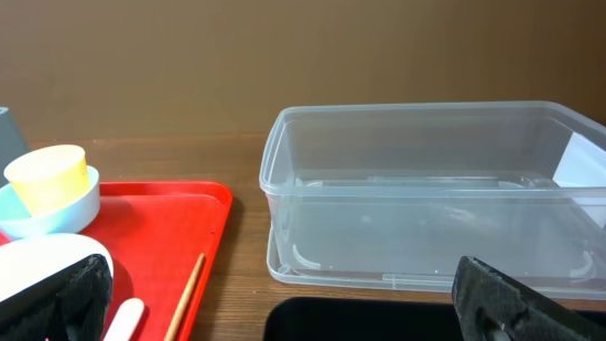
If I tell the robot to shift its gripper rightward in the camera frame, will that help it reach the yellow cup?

No

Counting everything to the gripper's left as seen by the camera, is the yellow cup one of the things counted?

Yes

